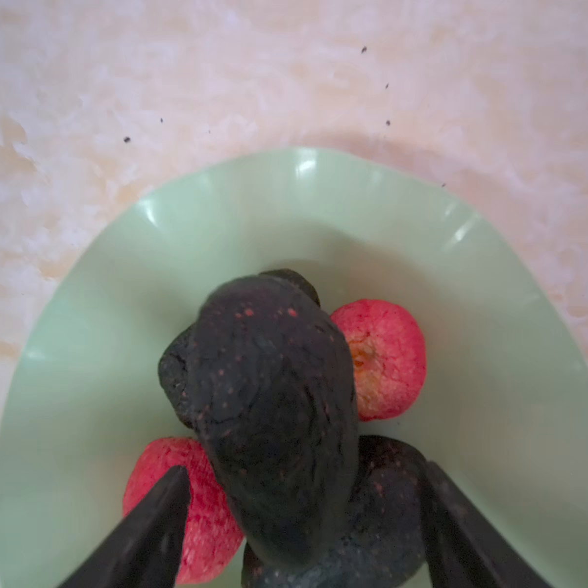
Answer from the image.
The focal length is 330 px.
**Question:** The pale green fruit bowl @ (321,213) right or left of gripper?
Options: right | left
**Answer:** right

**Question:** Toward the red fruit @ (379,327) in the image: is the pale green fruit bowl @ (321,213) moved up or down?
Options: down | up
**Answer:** down

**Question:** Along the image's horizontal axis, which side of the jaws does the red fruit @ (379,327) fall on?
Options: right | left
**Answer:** right

